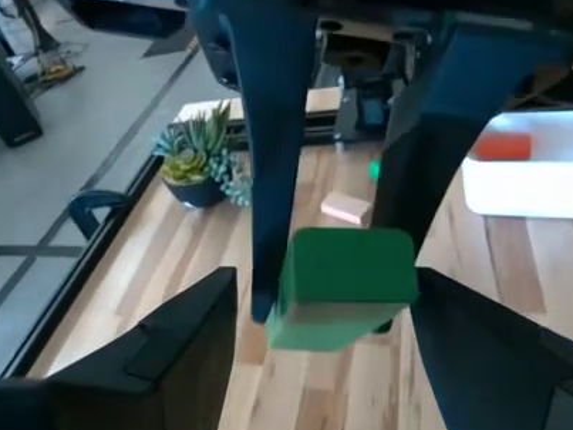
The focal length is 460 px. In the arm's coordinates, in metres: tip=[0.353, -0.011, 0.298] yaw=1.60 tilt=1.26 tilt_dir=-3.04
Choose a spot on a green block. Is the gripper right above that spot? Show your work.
Green block: pixel (346, 285)
Going straight down, the gripper lands: below the image
Offset right in the image ~ 0.005 m
Offset up in the image ~ -0.014 m, after correcting for the viewing angle (in raw pixels, the point is above the landing spot)
Image right, in the arm's axes = (cos(yaw), sin(yaw)) = (cos(1.60), sin(1.60)) = (-0.029, 1.000)
Image up, in the arm's axes = (-sin(yaw), cos(yaw)) = (-1.000, -0.029)
Move = offset right * image right + offset up * image up = 0.005 * (-0.029, 1.000) + (-0.014) * (-1.000, -0.029) = (0.014, 0.005) m
New position = tip + move = (0.353, -0.011) + (0.014, 0.005) = (0.367, -0.006) m
Distance to move = sqrt(0.014**2 + 0.005**2) = 0.015 m
Lined up (within 0.02 m)? 0.015 < 0.02, so yes
